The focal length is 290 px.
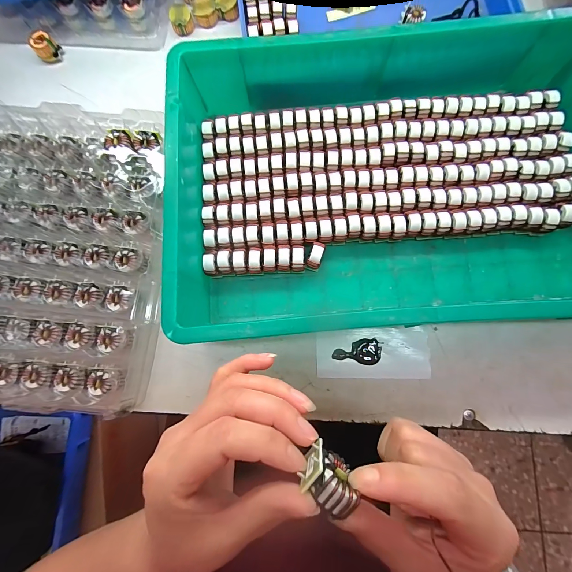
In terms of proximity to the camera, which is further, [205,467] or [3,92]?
[3,92]

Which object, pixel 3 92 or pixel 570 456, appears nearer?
pixel 3 92

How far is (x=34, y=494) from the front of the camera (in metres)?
0.57

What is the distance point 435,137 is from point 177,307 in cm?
32.0

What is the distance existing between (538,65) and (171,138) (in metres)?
0.41

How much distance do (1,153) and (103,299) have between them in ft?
0.71

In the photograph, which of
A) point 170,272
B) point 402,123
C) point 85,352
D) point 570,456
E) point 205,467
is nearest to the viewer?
point 205,467

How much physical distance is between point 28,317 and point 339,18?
0.51 metres

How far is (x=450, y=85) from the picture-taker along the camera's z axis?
1.115ft

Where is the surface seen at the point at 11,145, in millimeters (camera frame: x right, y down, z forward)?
(-312, -160, 322)

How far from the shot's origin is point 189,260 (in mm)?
263

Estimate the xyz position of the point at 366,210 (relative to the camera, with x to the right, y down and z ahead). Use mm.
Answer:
(84, -79, 299)

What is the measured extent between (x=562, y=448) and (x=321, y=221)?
3.957 feet

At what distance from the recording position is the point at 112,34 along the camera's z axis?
1.254 ft

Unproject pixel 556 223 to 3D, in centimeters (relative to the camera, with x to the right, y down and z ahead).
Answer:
(26.9, -6.2, 28.4)

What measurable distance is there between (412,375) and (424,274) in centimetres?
10.7

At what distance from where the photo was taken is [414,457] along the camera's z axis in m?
0.14

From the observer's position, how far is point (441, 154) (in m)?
0.30

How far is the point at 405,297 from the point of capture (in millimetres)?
301

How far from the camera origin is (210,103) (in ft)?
1.11

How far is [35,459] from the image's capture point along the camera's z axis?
0.56m

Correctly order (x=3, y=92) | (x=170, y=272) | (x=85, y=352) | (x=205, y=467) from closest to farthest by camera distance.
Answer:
(x=205, y=467)
(x=170, y=272)
(x=85, y=352)
(x=3, y=92)

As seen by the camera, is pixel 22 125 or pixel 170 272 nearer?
pixel 170 272
